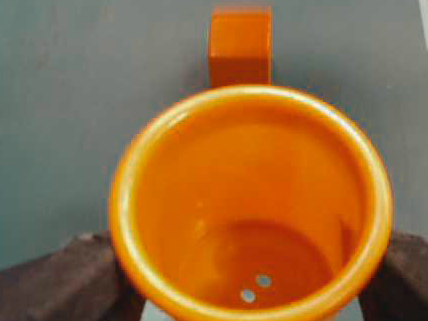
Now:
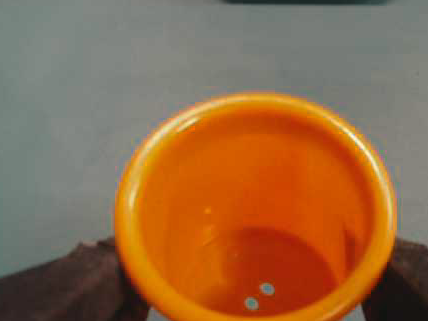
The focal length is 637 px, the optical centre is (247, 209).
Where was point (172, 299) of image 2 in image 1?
moved
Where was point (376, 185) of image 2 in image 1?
moved
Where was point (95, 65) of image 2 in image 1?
out of view
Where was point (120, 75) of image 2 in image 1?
out of view
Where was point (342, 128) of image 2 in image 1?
moved
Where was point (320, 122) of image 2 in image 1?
moved
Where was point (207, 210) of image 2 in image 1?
moved
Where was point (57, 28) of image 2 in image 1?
out of view
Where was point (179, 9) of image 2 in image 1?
out of view
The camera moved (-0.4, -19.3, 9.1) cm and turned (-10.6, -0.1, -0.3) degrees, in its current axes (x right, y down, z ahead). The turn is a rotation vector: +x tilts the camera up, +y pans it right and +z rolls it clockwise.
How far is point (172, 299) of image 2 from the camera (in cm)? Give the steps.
Match in image 1: it moved, so can't triangulate
Depth by eye ≈ 11.1 cm
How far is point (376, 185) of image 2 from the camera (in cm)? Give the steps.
Match in image 1: it moved, so can't triangulate
Depth by eye ≈ 12.3 cm
